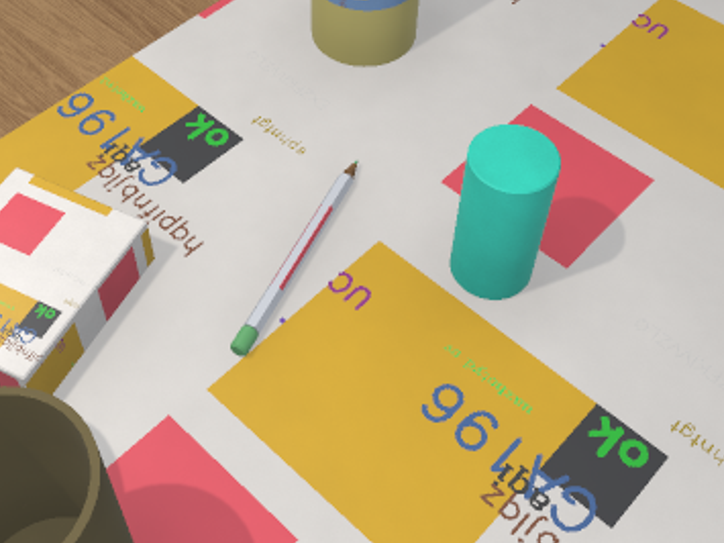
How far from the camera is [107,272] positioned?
0.439m

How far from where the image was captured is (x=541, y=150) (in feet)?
1.383

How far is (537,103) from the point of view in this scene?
0.546 m

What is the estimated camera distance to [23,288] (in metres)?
0.432

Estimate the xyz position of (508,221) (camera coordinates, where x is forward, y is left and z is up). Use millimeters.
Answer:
(423, -61, 21)

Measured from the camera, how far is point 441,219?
1.633 ft

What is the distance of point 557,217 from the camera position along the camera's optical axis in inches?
19.72

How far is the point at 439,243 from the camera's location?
48.9cm

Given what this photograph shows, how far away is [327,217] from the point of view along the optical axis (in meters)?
0.488

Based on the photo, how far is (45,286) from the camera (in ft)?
1.420
